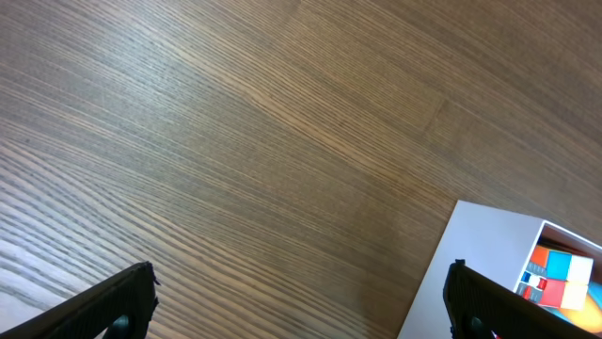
Checking: how far is pixel x=419, y=201 from my camera right now? Measure in millimetres. No need to be exact. Don't use digits. Two hundred ninety-five millimetres
Which is nearer to us in this shot, pixel x=94, y=17 or pixel x=426, y=308? Pixel x=94, y=17
Does the gap between the lens and pixel x=502, y=39 exceed 550 millimetres? Answer yes or no. No
Give me the depth of pixel x=57, y=233. Measure in millimetres. No need to be exact. Don't use digits. Two hundred forty-five millimetres
which one is more distant pixel x=144, y=36 or pixel x=578, y=145 Pixel x=578, y=145
Pixel x=502, y=39 from pixel x=578, y=145, distance? Measure in millimetres. No need to be exact. Don't use digits. One hundred forty-two millimetres
